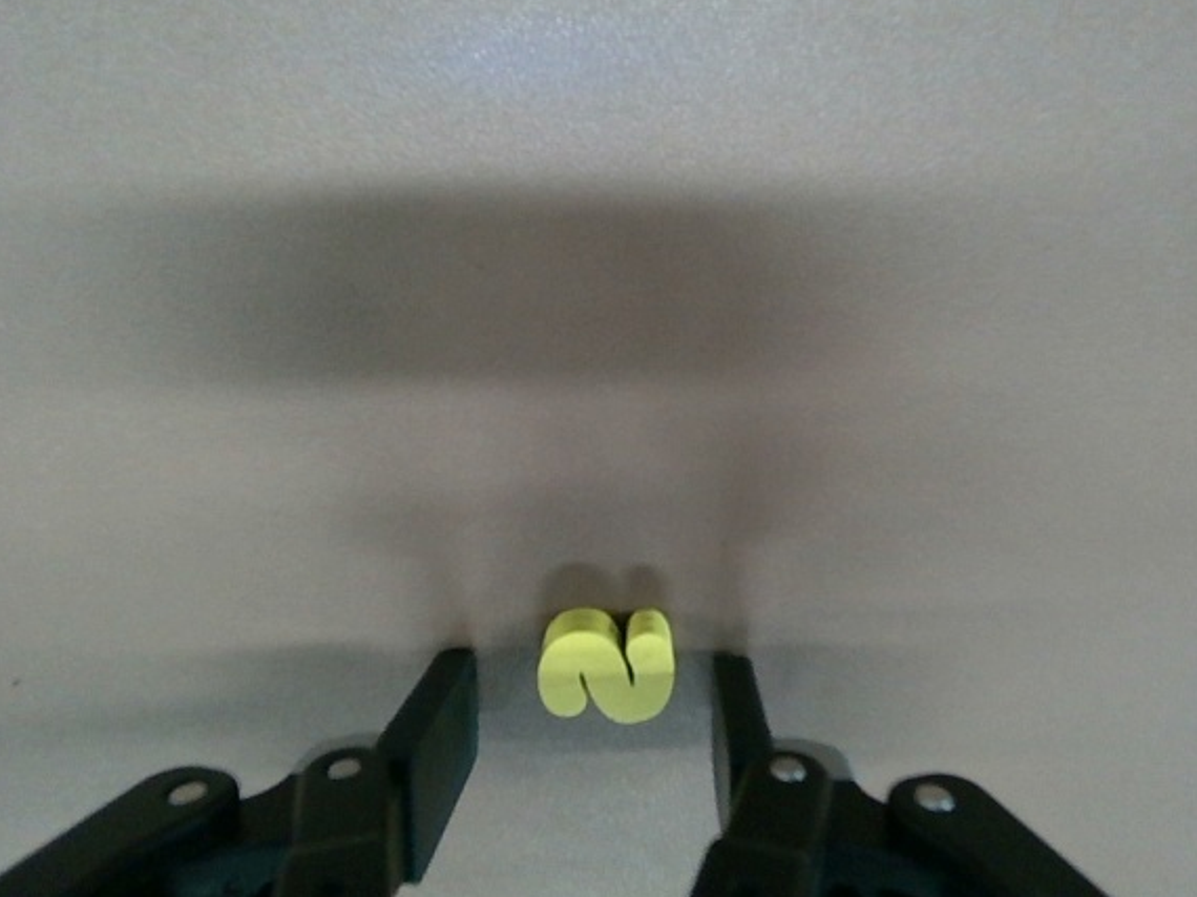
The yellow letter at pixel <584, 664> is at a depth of 14.5 cm.
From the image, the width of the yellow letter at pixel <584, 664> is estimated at 2.4 cm.
